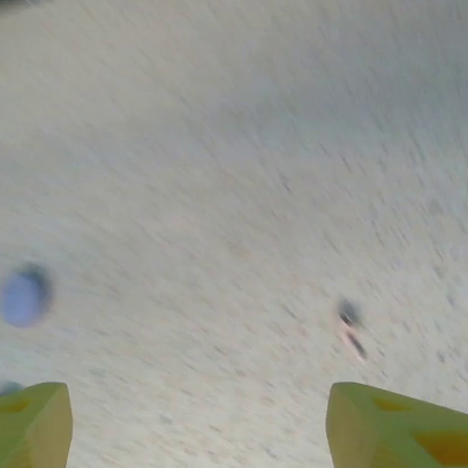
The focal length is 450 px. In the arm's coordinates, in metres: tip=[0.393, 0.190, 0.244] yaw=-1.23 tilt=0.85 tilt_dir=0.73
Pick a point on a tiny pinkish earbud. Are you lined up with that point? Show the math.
Tiny pinkish earbud: pixel (351, 327)
Spot straight below the gripper: (338, 388)
Gap right in the image ≈ 0.012 m
Gap up in the image ≈ 0.039 m
Image right, in the arm's axes = (cos(yaw), sin(yaw)) = (cos(-1.23), sin(-1.23)) = (0.334, -0.942)
Image up, in the arm's axes = (-sin(yaw), cos(yaw)) = (0.942, 0.334)
Move = gap right × image right + gap up × image up = 0.012 × (0.334, -0.942) + 0.039 × (0.942, 0.334) = (0.041, 0.002) m
Goal = tip + move = (0.393, 0.190) + (0.041, 0.002) = (0.434, 0.192) m
Distance to move = √(0.041² + 0.002²) = 0.041 m
Lined up (within 0.02 m)? 0.041 ≥ 0.02, so no
